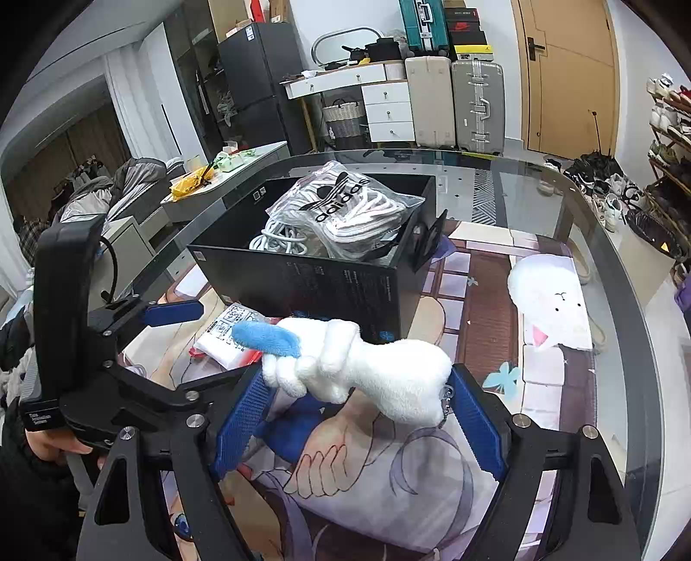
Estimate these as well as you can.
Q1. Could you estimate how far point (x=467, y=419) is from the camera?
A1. 0.09 m

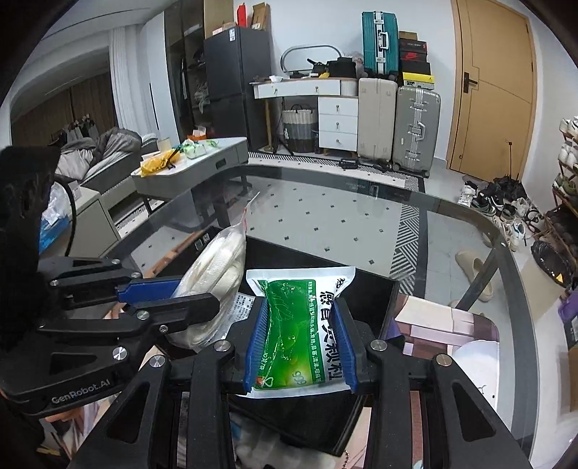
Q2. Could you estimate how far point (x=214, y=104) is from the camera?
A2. 1.93 m

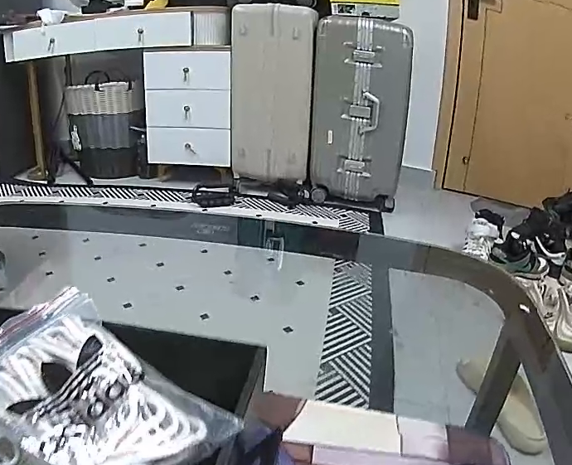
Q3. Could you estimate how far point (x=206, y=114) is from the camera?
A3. 1.97 m

